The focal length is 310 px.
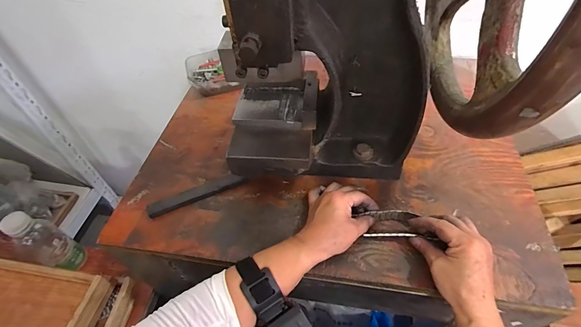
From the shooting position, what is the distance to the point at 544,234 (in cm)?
38.8

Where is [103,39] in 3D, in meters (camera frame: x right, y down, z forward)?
(-0.573, -0.377, 0.941)

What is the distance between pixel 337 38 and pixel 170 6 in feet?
2.839

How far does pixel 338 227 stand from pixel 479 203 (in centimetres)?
21.5

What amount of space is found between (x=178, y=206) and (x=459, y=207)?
39.7 centimetres

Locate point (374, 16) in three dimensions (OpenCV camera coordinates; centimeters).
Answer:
(8.9, -15.6, 33.0)

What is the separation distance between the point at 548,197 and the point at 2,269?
104.0 centimetres

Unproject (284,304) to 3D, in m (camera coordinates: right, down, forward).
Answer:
(-0.007, 0.157, 0.339)

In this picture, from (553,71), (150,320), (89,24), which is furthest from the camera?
(89,24)

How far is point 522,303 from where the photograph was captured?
1.122 feet

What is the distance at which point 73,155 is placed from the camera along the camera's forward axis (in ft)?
3.343

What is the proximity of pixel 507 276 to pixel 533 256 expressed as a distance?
0.047 m

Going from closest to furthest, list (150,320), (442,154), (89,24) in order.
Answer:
(150,320), (442,154), (89,24)

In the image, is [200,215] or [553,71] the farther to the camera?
[200,215]

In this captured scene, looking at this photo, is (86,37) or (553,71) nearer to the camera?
(553,71)

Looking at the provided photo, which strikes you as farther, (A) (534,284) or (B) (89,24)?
(B) (89,24)

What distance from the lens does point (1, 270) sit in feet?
1.783

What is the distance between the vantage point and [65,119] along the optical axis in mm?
950

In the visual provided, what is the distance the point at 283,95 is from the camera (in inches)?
18.01

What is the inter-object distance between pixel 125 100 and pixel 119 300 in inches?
29.00

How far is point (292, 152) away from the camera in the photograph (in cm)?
40.0

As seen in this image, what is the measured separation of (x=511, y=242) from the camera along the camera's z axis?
38.4 centimetres

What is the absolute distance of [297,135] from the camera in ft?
1.380
